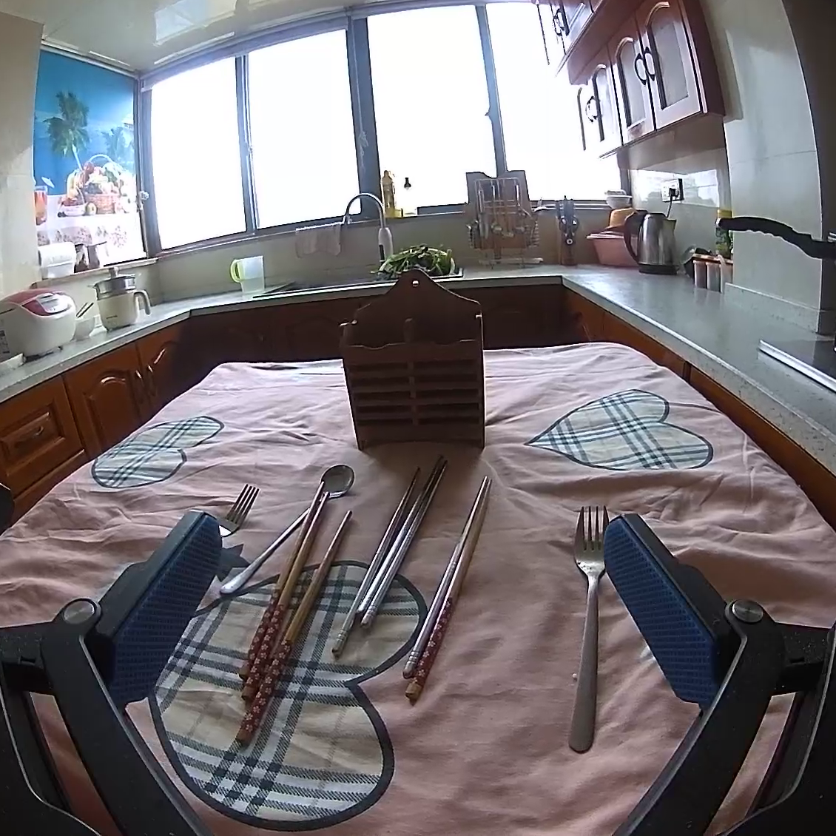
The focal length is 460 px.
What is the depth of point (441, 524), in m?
0.352
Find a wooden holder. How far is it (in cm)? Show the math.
Location: (415, 385)
Endpoints: (410, 270), (413, 442)
Apparent span = √((413 − 410)² + (442 − 270)²) = 172 px
Actual span ≈ 18.9 cm
Distance from the camera = focal length × actual span ÷ apparent span = 460 × 18.9 ÷ 172 = 50.5 cm
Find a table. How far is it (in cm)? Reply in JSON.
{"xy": [735, 541], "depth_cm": 25.3}
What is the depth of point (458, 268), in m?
1.831
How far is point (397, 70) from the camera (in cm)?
194.2
